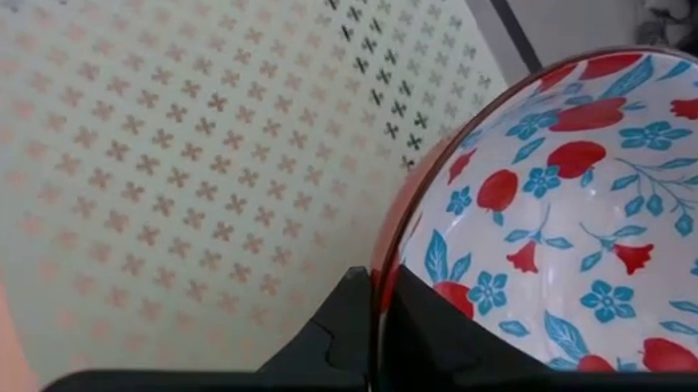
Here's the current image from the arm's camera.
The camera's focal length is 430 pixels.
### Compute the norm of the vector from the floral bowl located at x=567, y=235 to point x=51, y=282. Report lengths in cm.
16.7 cm

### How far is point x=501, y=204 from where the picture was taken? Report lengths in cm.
13.9 cm

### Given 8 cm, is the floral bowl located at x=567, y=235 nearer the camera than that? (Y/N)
N

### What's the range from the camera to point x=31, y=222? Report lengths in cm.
13.1 cm

